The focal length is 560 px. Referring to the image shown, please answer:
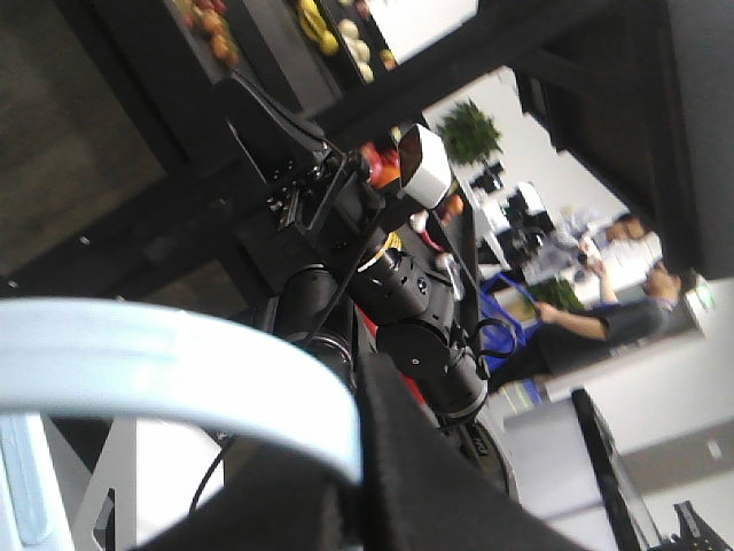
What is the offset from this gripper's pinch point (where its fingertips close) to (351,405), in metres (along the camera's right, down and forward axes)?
(-0.001, -0.005, -0.028)

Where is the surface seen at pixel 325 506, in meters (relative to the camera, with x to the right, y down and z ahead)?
(-0.003, 0.029, 0.066)

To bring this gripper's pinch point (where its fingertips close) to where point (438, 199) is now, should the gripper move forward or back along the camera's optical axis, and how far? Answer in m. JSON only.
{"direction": "forward", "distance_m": 0.253}

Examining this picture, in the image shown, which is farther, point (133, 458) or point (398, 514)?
point (133, 458)

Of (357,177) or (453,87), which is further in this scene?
(453,87)

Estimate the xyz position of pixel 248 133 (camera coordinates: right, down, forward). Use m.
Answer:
(-0.067, -0.077, 0.361)

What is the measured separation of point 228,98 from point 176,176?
72.0 centimetres

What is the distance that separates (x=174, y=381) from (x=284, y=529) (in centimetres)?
2.1

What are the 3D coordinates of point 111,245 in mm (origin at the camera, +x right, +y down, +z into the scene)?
(-465, -17, 1096)

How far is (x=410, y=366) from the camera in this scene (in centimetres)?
44.3

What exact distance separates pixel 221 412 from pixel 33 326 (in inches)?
0.91

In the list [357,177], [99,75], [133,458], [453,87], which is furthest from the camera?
[99,75]

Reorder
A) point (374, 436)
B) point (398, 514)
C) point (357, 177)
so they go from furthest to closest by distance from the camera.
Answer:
1. point (357, 177)
2. point (374, 436)
3. point (398, 514)

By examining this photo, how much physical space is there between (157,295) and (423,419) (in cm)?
109.6

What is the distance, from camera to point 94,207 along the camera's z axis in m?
1.083

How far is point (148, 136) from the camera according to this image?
1013 mm

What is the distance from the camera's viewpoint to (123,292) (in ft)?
3.775

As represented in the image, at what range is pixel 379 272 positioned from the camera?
395mm

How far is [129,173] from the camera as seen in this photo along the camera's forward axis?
1.042m

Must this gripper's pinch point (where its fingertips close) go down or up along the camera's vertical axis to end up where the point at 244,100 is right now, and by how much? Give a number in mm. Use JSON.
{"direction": "up", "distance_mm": 124}

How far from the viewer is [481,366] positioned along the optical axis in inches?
19.08

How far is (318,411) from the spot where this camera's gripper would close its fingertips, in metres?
0.034

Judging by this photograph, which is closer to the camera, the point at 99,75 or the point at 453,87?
the point at 453,87

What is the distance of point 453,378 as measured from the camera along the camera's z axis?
0.447 m

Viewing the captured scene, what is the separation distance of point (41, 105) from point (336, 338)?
2.905 ft

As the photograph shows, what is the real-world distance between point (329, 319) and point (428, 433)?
0.353 meters

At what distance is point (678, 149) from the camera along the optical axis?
2.476 feet
